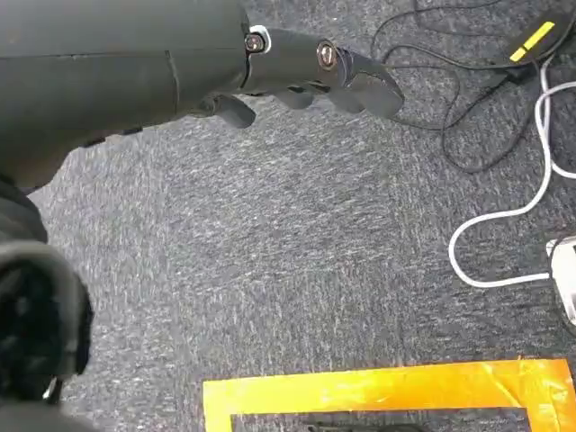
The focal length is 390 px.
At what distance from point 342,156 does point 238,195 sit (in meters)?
0.20

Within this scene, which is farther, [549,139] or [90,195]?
[90,195]

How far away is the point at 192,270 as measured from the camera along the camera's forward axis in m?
0.72

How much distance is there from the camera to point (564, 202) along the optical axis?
18.42 inches

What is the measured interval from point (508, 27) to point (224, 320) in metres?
0.64

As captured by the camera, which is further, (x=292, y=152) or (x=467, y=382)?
(x=292, y=152)

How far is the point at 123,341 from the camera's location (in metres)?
0.76

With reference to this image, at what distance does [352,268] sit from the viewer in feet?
1.90

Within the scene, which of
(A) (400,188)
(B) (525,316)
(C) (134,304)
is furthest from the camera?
(C) (134,304)

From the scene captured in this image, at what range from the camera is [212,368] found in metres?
0.65

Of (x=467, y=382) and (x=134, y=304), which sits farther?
(x=134, y=304)

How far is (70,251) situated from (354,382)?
718mm

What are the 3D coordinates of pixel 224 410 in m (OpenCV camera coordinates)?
(-0.100, 0.309, 0.619)

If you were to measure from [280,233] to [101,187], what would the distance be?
513mm

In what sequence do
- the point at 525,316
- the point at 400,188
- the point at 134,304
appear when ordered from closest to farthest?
the point at 525,316 < the point at 400,188 < the point at 134,304

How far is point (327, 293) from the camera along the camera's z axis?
587 millimetres

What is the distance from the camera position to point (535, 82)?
0.52 metres

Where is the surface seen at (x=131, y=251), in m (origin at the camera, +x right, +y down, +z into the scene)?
(-0.321, 0.073, 0.815)

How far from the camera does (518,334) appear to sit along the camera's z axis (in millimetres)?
454

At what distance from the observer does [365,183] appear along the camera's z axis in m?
0.60

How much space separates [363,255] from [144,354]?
45.2 centimetres

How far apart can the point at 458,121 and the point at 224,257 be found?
17.33 inches

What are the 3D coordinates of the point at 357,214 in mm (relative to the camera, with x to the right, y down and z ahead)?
(107, -2, 597)
